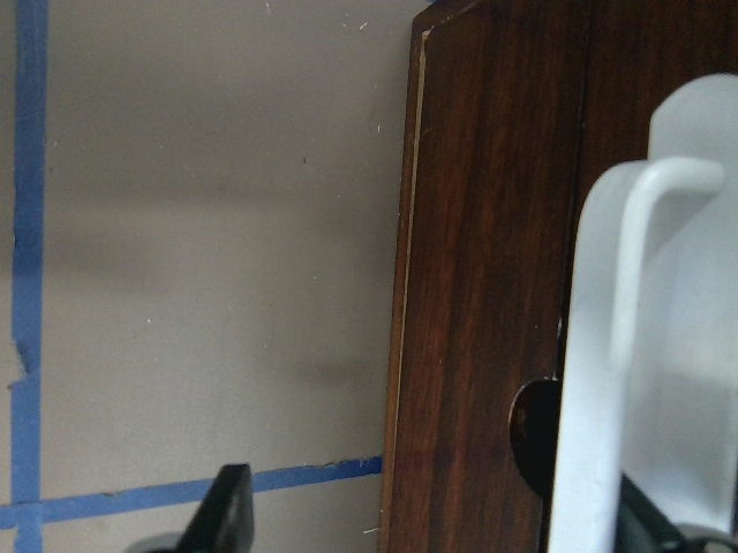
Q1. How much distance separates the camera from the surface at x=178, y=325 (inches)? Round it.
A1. I'd estimate 9 in.

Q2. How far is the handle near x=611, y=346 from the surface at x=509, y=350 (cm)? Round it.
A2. About 8 cm, straight-line.

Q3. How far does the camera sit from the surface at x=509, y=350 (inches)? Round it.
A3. Roughly 8 in.

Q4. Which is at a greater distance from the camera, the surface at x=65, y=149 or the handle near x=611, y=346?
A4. The surface at x=65, y=149, I'd say.

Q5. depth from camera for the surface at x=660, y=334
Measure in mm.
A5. Around 135 mm.

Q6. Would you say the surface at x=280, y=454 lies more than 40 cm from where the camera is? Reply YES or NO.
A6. NO.

